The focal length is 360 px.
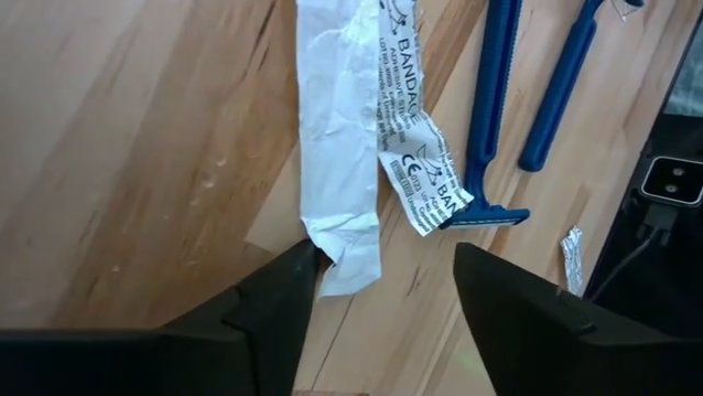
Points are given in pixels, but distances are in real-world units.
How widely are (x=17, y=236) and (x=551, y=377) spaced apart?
0.093 m

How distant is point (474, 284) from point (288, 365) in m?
0.050

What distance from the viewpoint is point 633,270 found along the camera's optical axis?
33.3cm

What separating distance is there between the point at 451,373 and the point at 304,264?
4.47 inches

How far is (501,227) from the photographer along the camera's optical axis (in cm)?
16.2

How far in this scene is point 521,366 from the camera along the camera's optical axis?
0.071 meters

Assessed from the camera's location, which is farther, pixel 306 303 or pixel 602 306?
pixel 602 306

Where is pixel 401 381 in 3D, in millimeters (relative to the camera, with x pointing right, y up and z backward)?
(19, -70, -136)

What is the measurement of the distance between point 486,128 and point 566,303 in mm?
75

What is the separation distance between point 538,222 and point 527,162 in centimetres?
4.6

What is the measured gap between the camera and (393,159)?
0.327 ft

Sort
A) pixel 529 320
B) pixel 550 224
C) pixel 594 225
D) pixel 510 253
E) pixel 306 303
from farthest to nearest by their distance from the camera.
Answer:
1. pixel 594 225
2. pixel 550 224
3. pixel 510 253
4. pixel 306 303
5. pixel 529 320

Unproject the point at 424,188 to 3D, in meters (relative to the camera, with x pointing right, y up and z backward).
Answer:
(0.022, 0.003, -0.107)

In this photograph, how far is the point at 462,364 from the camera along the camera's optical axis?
16.5 centimetres

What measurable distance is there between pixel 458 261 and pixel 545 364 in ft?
0.134

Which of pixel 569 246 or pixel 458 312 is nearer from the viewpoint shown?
pixel 458 312

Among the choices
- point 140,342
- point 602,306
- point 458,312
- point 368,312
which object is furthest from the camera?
point 602,306

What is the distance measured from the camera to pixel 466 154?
0.131 meters

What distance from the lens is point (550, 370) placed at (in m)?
0.062

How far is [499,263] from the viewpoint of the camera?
8.8 centimetres

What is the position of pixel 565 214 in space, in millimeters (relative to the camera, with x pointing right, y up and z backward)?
(124, -10, -204)

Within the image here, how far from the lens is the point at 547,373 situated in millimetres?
64

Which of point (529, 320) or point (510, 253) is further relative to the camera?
point (510, 253)
